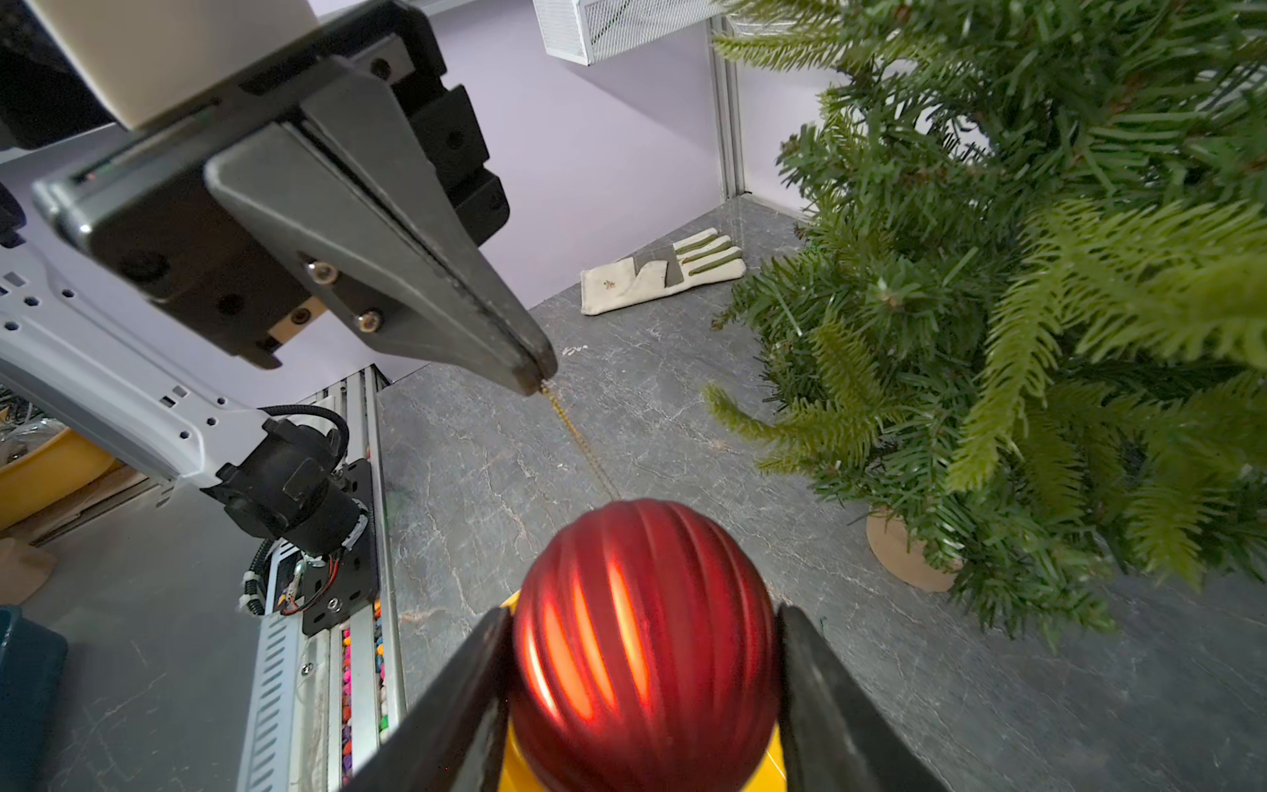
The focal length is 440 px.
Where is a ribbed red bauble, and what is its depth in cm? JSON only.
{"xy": [644, 699], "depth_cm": 6.8}
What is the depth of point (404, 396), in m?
0.658
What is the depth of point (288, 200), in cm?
9.0
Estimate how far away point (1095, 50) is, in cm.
13.2
